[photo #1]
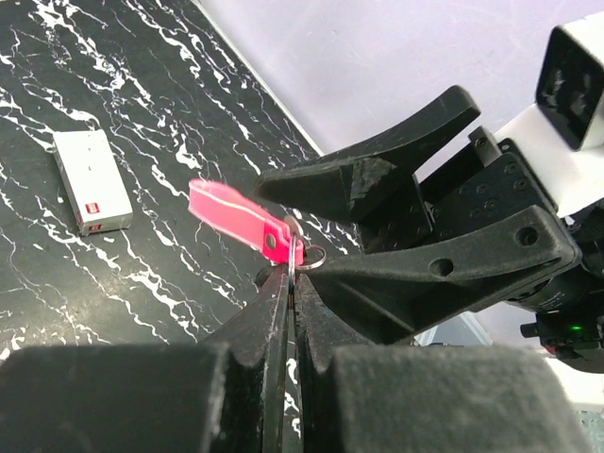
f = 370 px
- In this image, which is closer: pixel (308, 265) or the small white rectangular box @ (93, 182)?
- Pixel (308, 265) is the nearer one.
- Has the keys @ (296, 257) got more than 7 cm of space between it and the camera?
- yes
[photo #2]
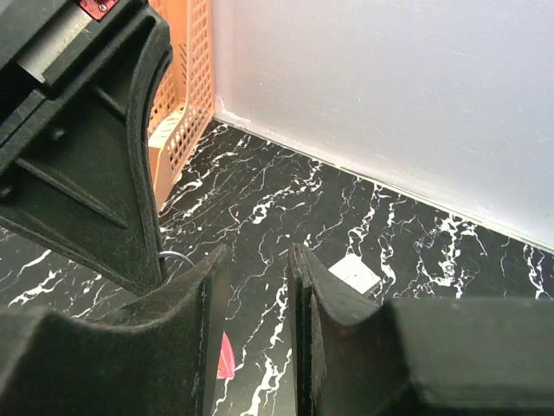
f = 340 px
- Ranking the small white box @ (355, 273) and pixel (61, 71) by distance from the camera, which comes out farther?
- That would be the small white box @ (355, 273).
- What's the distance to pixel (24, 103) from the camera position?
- 12.0 cm or so.
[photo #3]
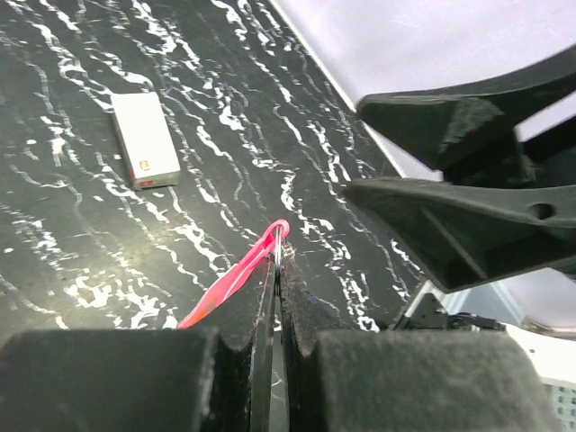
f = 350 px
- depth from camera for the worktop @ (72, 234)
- 39.2 cm.
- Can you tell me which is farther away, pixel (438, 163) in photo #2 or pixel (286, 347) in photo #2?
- Pixel (438, 163) in photo #2.
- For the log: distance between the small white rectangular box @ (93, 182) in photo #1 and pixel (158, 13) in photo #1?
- Estimated: 35.8 cm.
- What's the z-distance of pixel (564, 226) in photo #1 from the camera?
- Estimated at 14.3 cm.
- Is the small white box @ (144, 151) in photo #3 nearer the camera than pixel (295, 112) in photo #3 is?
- yes
